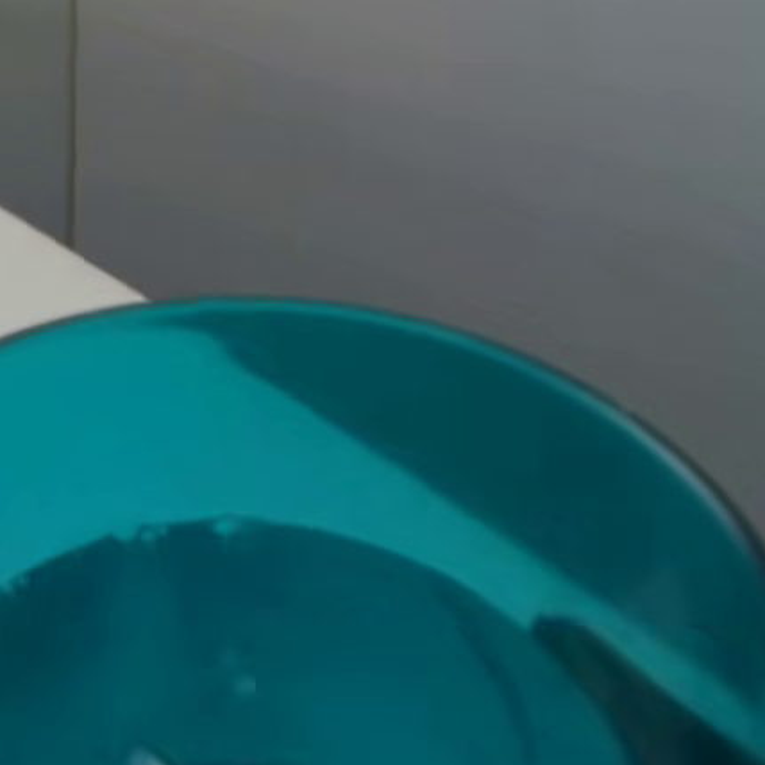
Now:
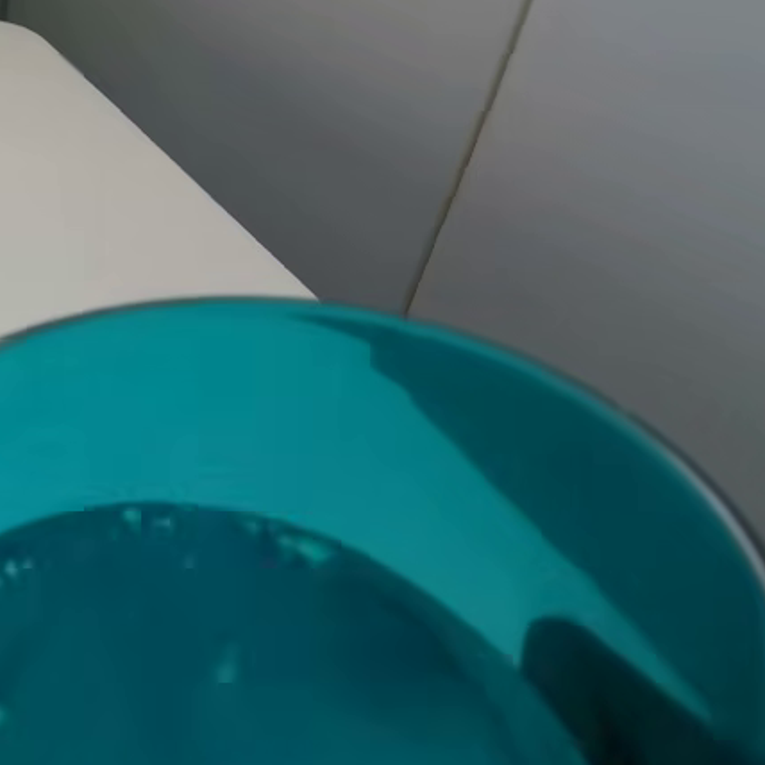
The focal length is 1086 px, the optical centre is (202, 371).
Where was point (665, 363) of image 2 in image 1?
[326, 156]
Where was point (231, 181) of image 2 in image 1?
out of view
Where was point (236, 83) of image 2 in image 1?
out of view
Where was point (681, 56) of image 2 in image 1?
out of view
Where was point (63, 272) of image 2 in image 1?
out of view
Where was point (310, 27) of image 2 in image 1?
out of view
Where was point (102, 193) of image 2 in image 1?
out of view
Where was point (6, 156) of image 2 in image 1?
out of view
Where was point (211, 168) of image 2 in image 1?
out of view
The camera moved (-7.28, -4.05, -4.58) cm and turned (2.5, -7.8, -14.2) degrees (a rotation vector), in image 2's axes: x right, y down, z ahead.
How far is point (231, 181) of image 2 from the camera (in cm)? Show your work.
In image 1: out of view, so can't triangulate
Depth ≈ 61.5 cm
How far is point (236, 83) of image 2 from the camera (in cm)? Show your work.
In image 1: out of view, so can't triangulate
Depth ≈ 58.9 cm
